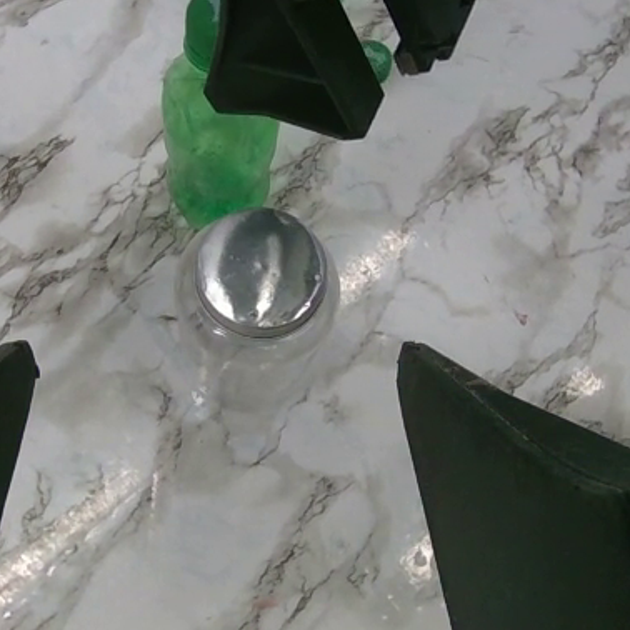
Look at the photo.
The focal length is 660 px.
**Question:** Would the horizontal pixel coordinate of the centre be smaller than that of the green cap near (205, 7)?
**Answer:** No.

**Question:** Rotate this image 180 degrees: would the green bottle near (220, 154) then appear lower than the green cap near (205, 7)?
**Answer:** No.

